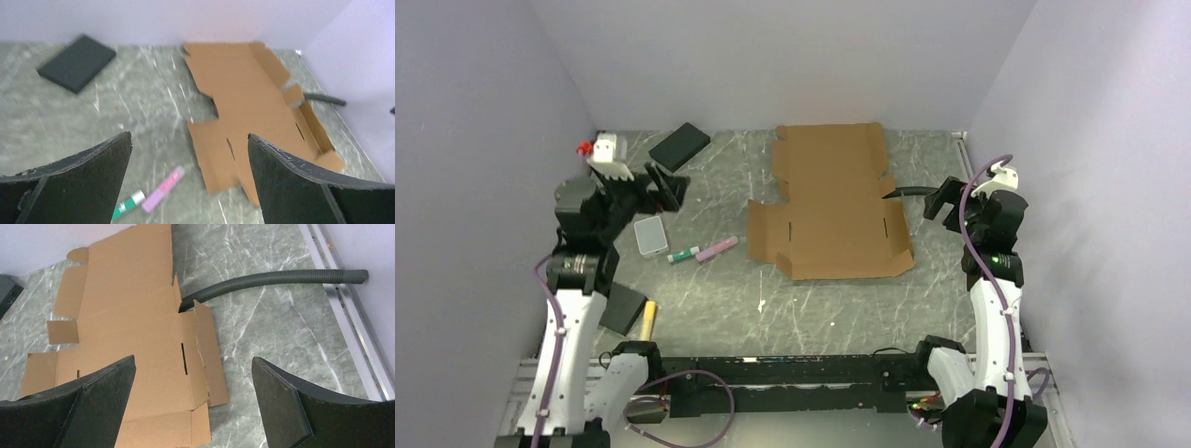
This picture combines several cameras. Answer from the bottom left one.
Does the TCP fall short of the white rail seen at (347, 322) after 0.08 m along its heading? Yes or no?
yes
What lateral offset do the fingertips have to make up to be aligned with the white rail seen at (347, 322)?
9.7 in right
